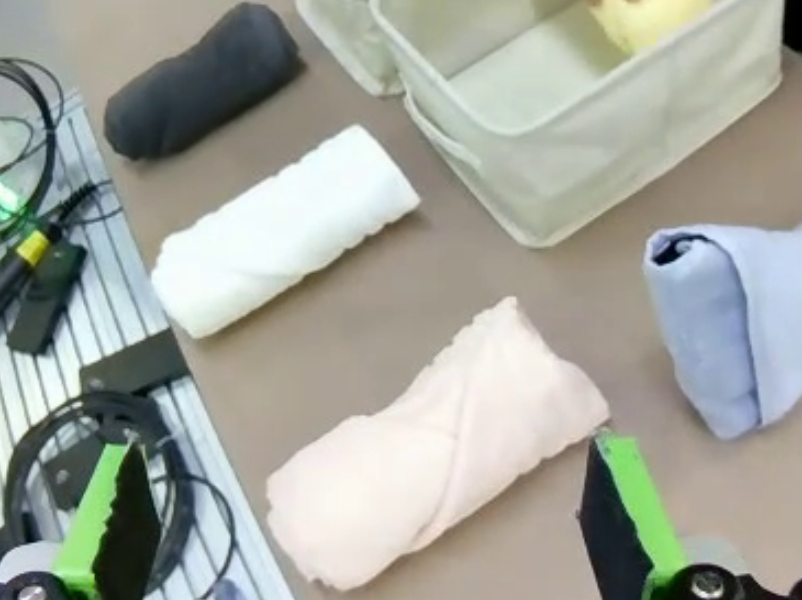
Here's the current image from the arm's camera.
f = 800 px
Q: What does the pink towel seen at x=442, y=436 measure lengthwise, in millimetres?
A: The object referred to as the pink towel seen at x=442, y=436 is roughly 211 mm long.
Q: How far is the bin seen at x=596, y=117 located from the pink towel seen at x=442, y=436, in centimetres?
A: Straight-line distance, the bin seen at x=596, y=117 to the pink towel seen at x=442, y=436: 23.4 cm.
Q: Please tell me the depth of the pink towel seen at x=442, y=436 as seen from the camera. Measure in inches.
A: The pink towel seen at x=442, y=436 sits 18.6 in from the camera.
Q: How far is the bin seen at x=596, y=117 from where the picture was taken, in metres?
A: From the lens, the bin seen at x=596, y=117 is about 0.524 m away.
